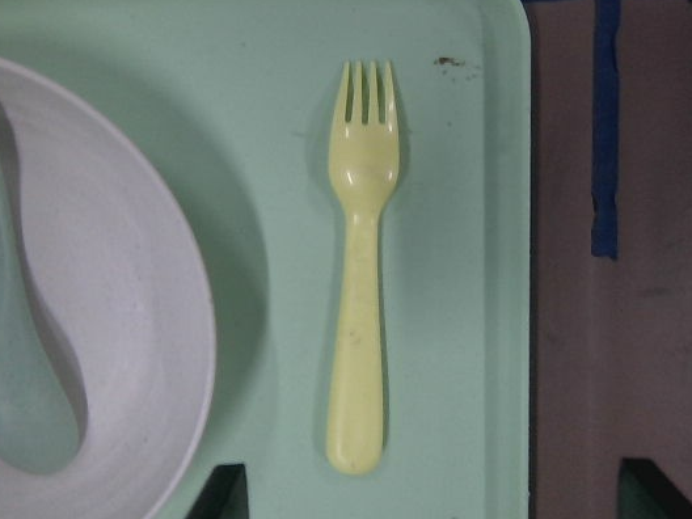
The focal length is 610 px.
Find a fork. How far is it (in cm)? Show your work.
Pixel: (363, 295)
Opposite edges: (362, 473), (364, 64)
Apparent span = sqrt((364 - 362)**2 + (473 - 64)**2) = 409 px
True span ~ 15.8 cm
Distance = focal length * true span / apparent span = 610 * 15.8 / 409 = 23.6 cm
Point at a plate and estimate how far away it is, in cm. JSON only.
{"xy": [119, 309], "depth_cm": 22.9}
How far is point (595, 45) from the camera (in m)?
0.230
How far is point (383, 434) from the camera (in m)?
0.244
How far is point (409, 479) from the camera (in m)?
0.246
